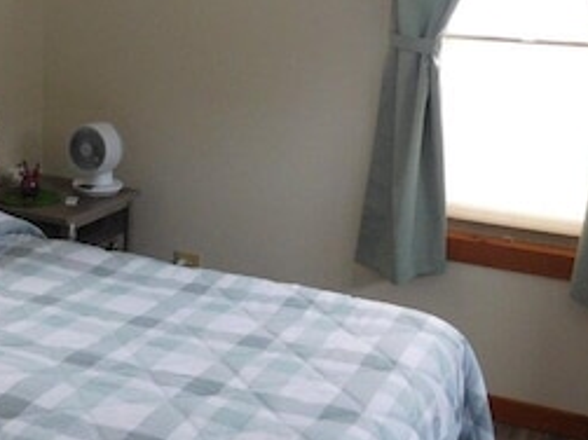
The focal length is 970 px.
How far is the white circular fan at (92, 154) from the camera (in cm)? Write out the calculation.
Edge pixels: (96, 122), (96, 196)
Real size ~ 29.6 cm
Apparent size = 196 - 122 = 74 px
Depth = focal length * real size / apparent size = 970 * 29.6 / 74 = 388.0 cm
